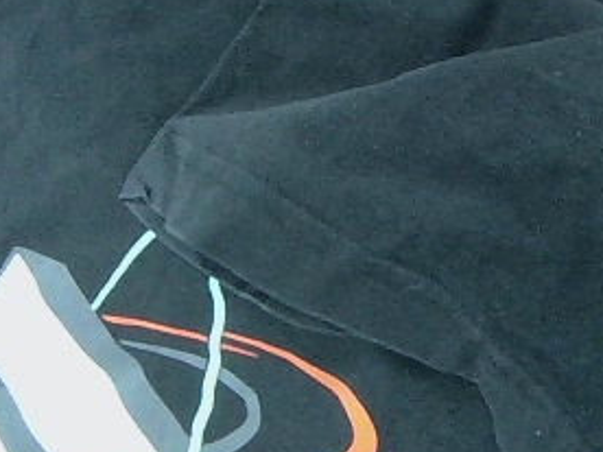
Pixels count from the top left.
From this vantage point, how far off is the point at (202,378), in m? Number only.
0.333
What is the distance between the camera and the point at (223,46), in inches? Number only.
12.8
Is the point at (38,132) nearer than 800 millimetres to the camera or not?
Yep.
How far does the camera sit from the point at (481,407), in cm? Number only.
28.8
